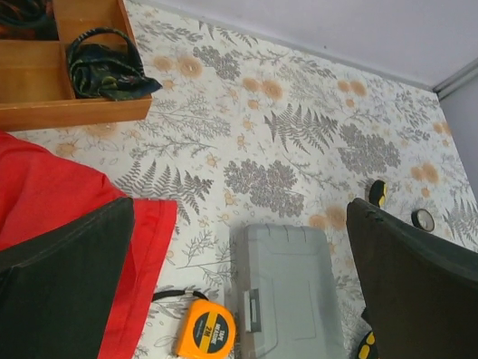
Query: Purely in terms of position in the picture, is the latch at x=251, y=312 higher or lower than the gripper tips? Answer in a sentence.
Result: The latch at x=251, y=312 is lower in the picture.
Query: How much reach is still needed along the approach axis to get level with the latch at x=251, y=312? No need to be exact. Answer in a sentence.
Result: Looking down the gripper's axis, the fingertips are behind the latch at x=251, y=312 by 4 centimetres.
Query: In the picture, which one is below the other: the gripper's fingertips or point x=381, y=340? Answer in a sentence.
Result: In the picture, point x=381, y=340 is below the gripper's fingertips.
